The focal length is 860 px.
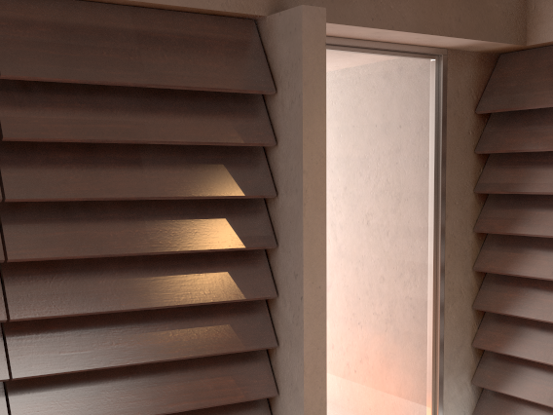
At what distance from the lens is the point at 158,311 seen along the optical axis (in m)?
3.10

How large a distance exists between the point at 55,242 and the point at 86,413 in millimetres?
586

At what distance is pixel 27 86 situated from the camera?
9.40 feet

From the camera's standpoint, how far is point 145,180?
3.00 m

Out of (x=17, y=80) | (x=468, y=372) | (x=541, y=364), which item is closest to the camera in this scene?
(x=17, y=80)

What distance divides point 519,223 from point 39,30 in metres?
2.24

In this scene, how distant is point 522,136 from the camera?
12.8 ft

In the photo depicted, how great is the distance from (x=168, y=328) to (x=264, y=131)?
803 millimetres

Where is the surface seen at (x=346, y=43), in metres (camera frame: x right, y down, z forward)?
(0.30, -0.70, 3.76)

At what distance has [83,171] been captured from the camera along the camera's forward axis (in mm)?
2909

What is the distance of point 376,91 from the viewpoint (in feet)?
12.8

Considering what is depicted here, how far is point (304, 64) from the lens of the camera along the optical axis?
3071mm

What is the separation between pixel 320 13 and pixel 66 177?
1052 millimetres

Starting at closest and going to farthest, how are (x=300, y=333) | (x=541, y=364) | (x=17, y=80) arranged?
(x=17, y=80), (x=300, y=333), (x=541, y=364)

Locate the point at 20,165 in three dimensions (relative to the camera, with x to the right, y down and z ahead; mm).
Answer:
(-815, -133, 2821)

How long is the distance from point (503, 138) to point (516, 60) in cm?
38

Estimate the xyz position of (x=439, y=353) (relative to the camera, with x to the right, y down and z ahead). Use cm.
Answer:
(78, 70, 408)

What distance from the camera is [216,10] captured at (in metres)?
3.17

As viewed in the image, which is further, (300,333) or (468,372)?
(468,372)

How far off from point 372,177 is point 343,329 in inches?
27.4

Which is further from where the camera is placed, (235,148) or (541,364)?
(541,364)

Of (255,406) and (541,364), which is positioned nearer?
(255,406)

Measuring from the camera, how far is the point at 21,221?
9.29 ft
